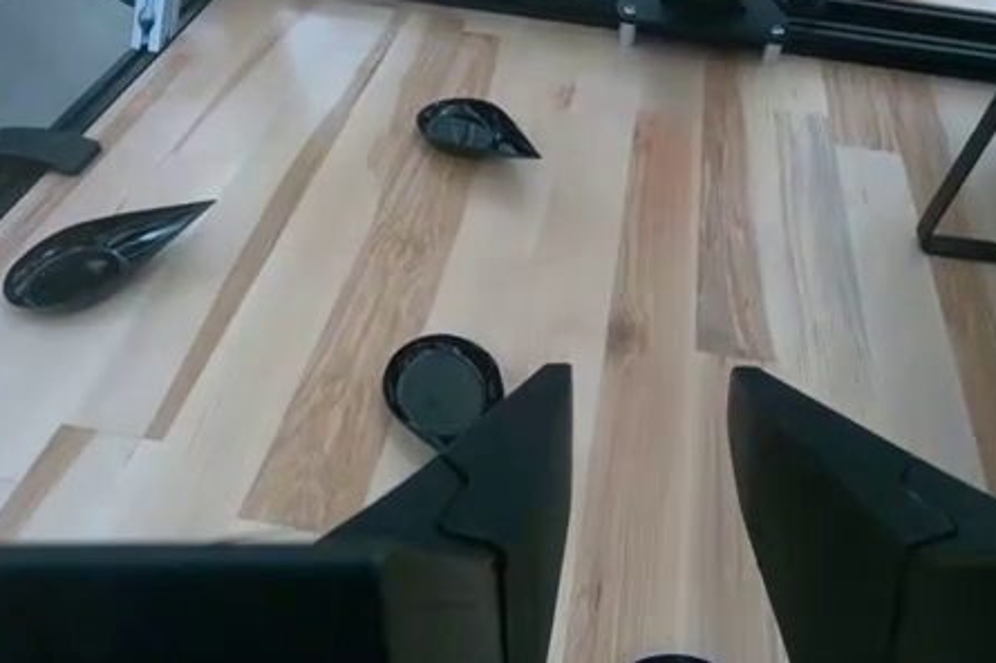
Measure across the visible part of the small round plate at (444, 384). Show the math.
Physical size ~ 4.9 cm
Opposite edges: (402, 422), (479, 345)
Size in the image = sqrt((479 - 402)**2 + (422 - 345)**2) = 109 px
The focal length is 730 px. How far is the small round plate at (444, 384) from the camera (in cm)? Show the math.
Depth = focal length * physical size / size in the image = 730 * 4.9 / 109 = 32.8 cm
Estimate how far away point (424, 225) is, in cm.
39.6
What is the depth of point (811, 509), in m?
0.077
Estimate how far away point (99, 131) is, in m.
0.426
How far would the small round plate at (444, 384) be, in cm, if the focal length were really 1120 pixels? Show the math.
Depth = focal length * physical size / size in the image = 1120 * 4.9 / 109 = 50.3 cm
